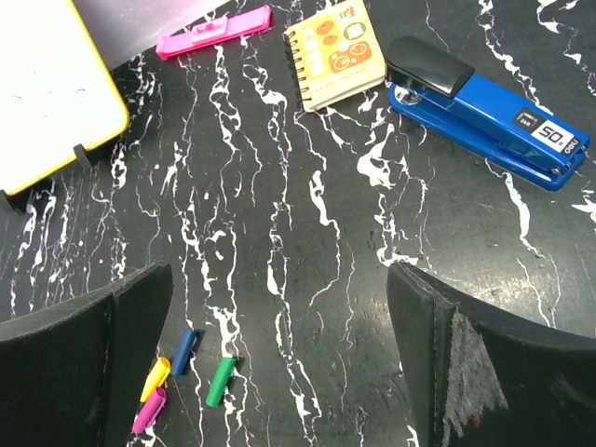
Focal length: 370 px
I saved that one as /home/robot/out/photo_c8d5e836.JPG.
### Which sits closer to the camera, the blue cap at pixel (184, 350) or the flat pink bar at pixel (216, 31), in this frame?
The blue cap.

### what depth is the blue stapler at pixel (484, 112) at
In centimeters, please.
That's 23.6 cm.

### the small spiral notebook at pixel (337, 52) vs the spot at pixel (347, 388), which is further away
The small spiral notebook at pixel (337, 52) is more distant.

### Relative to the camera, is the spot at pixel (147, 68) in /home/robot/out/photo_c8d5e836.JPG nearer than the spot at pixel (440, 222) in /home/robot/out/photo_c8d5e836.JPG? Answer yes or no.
No.

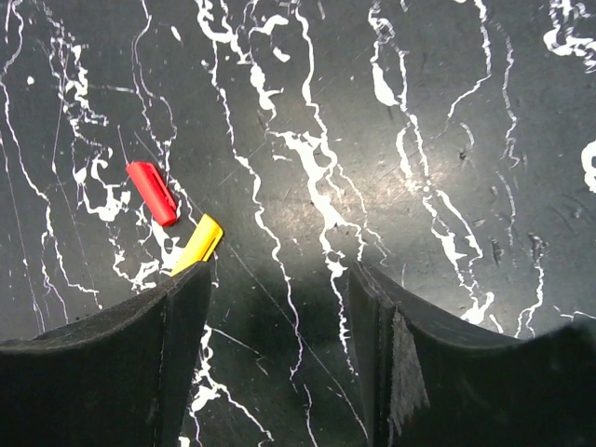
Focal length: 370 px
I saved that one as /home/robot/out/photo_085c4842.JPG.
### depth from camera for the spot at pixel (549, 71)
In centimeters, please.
That's 20.4 cm.

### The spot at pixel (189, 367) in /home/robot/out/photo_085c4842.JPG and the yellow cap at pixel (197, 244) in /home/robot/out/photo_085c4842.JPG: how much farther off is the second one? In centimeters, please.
Around 9.6 cm deeper.

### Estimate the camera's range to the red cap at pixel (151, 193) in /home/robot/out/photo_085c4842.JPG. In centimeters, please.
21.4 cm.

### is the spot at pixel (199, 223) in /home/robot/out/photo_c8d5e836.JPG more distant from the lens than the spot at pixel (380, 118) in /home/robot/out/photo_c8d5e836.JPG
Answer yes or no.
Yes.

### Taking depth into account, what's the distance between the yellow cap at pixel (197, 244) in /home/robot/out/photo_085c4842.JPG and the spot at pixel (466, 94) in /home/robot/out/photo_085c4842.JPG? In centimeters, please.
Somewhere around 17.6 cm.

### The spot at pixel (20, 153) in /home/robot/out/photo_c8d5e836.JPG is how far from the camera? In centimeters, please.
It's 46.5 cm away.

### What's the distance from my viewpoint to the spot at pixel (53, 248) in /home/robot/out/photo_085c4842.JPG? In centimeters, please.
I'd say 23.0 cm.

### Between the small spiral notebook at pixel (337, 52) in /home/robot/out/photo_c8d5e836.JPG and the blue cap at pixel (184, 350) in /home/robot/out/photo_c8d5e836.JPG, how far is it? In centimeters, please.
Just about 30.7 cm.

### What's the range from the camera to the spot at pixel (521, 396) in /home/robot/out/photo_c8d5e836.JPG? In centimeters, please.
Maybe 6.4 cm.

